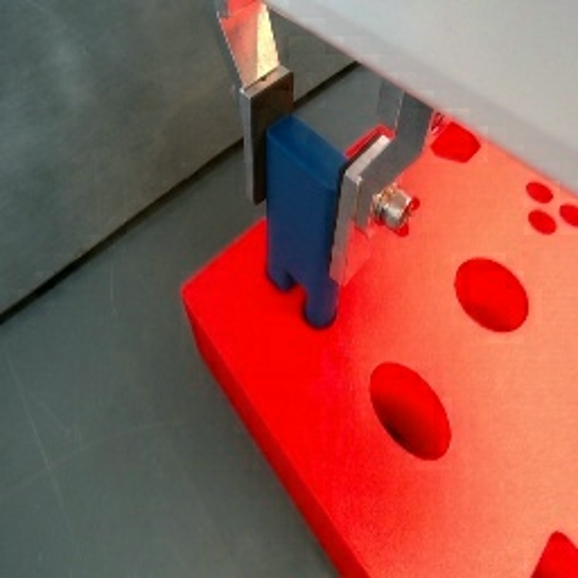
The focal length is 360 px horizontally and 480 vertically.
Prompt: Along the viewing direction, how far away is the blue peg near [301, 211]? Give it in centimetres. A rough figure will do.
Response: The depth is 14 cm.

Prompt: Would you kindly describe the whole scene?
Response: A metal gripper is holding a blue, two-pronged piece upright at a corner of a bright red board. The board has several round and shaped holes, and it rests on a dark grey surface.

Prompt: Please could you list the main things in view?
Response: Metal gripper fingers, a blue two-pronged piece, a red board with holes, a grey surface

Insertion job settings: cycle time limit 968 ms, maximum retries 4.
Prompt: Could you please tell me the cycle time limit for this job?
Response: The cycle time limit is 968 ms.

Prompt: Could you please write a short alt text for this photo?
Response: A metal robot gripper holds a two-pronged piece over a board with holes in it.

